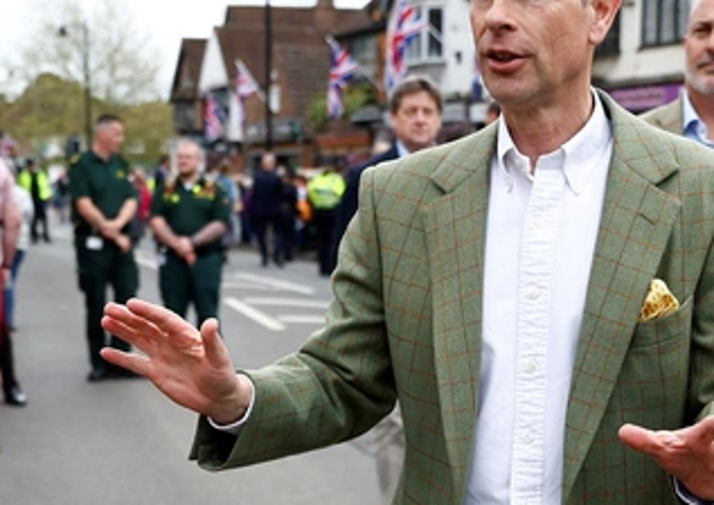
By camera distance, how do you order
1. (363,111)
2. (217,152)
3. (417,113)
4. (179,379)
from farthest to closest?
(217,152) → (363,111) → (417,113) → (179,379)

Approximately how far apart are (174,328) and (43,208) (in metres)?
35.3

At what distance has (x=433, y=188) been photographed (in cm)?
279

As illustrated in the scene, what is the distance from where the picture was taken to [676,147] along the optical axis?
2747 mm

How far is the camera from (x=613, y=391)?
8.41 feet

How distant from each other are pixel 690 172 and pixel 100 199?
1055 cm

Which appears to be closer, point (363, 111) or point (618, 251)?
point (618, 251)

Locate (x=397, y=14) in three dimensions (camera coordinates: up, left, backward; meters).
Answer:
(5.78, -0.94, -37.06)

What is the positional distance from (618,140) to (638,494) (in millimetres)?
629

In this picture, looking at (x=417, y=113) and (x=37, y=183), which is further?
(x=37, y=183)

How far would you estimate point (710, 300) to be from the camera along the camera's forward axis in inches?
104

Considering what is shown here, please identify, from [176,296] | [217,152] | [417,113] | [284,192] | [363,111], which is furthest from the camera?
[217,152]

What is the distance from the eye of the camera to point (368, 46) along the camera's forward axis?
179 ft

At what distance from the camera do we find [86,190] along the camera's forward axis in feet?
42.5

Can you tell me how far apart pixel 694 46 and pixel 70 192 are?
903 centimetres

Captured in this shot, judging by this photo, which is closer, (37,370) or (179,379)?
(179,379)

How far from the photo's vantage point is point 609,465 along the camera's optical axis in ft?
8.40

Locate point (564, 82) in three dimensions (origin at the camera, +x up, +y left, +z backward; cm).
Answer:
(29, -36, -268)

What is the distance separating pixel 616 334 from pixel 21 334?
1506 centimetres

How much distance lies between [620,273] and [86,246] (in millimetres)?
10851

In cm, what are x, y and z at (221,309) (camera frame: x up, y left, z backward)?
(-71, 167, -1827)

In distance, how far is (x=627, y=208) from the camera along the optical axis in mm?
2625

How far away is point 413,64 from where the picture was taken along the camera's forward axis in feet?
139
